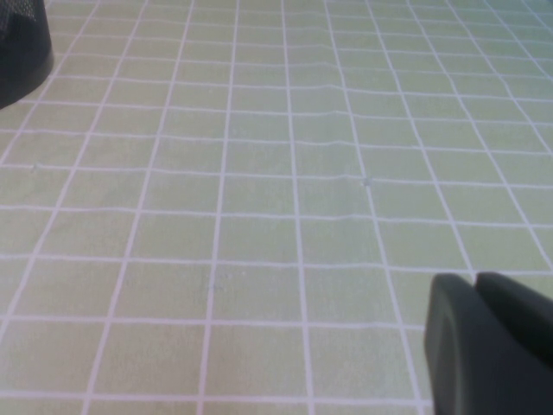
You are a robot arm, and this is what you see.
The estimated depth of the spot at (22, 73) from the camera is 0.39 m.
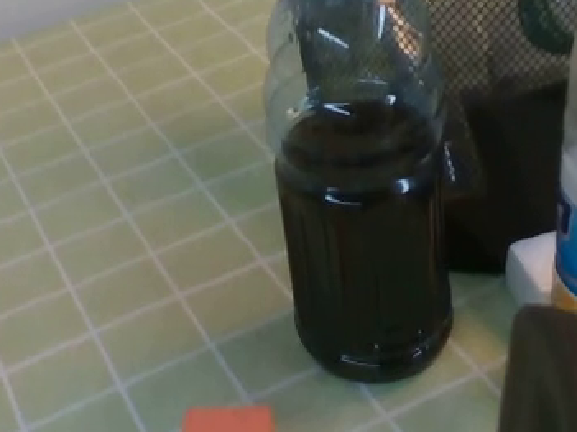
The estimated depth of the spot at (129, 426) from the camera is 0.45 m.
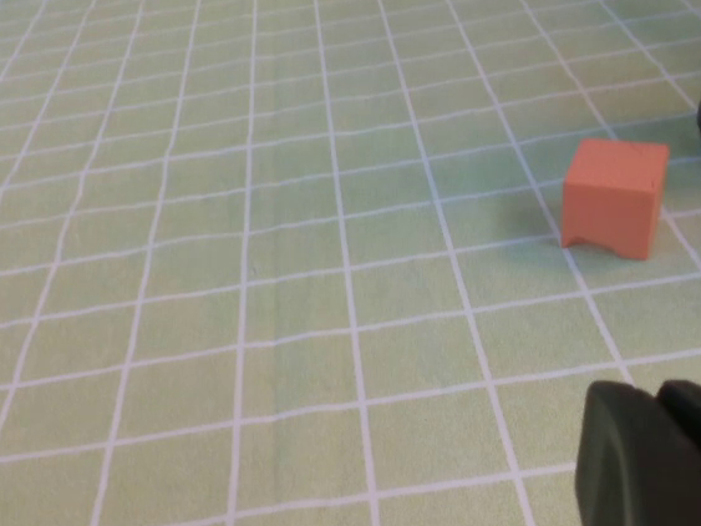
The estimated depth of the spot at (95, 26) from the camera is 0.62 m.
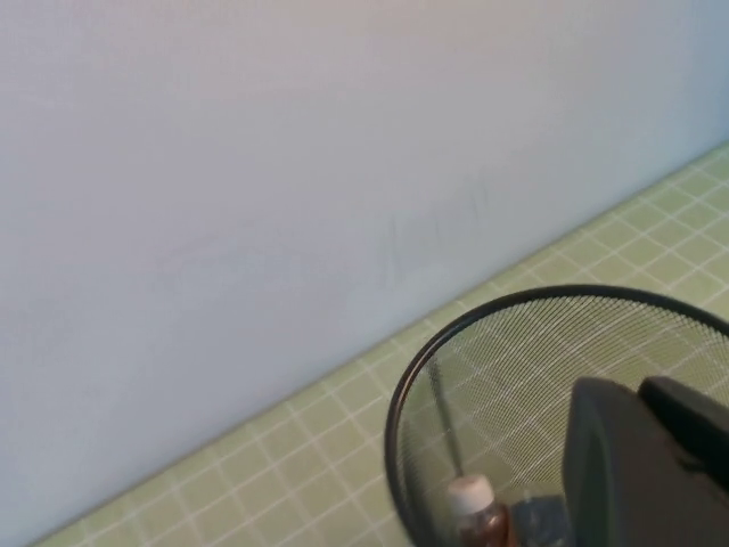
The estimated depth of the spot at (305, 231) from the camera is 0.64 m.
